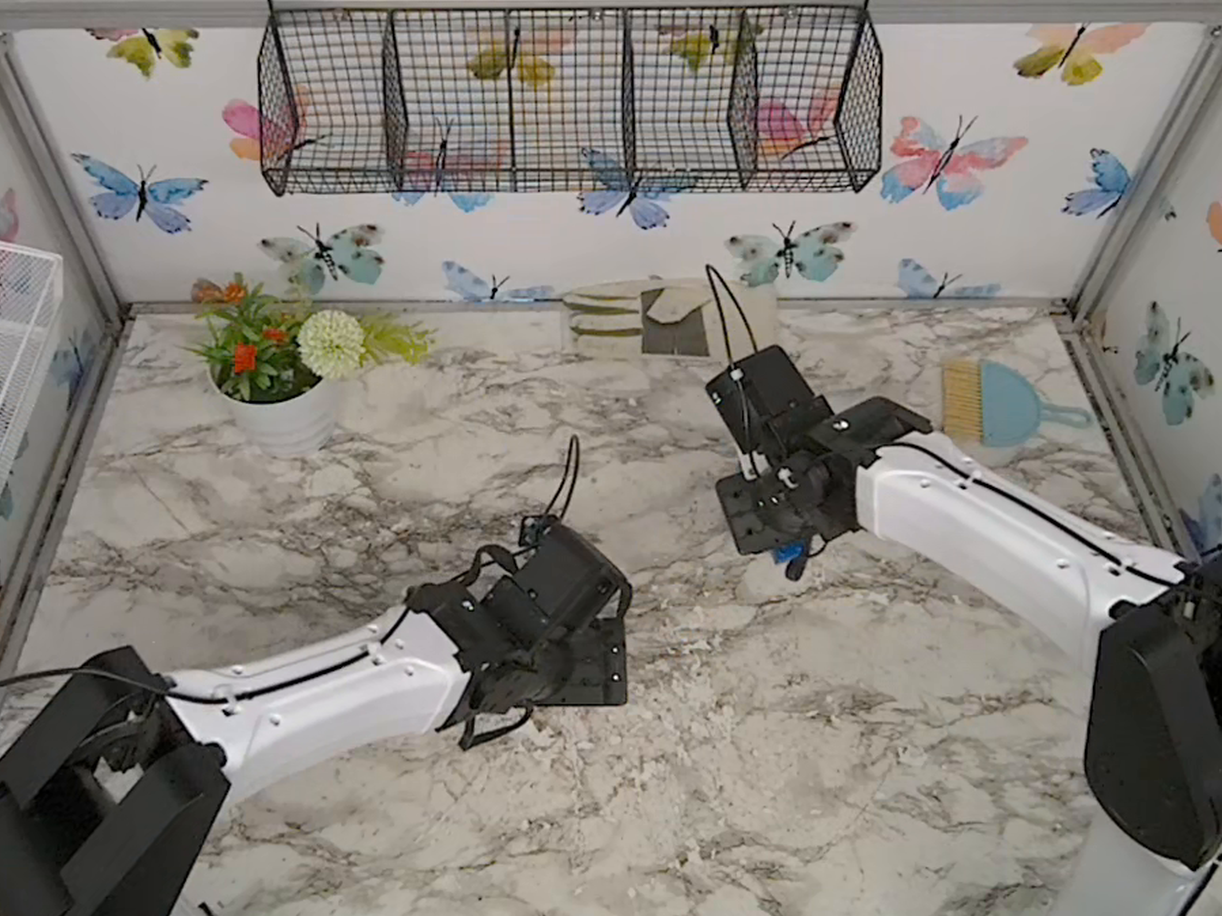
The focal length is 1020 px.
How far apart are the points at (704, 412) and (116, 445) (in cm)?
64.4
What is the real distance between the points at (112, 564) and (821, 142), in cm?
86.1
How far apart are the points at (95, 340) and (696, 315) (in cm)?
73.5
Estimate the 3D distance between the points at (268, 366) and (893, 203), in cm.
71.3
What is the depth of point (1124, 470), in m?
1.116
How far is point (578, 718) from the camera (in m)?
0.915
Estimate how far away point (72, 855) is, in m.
0.455
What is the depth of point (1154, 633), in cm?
47.5
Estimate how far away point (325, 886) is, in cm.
82.6
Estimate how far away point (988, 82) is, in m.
1.051
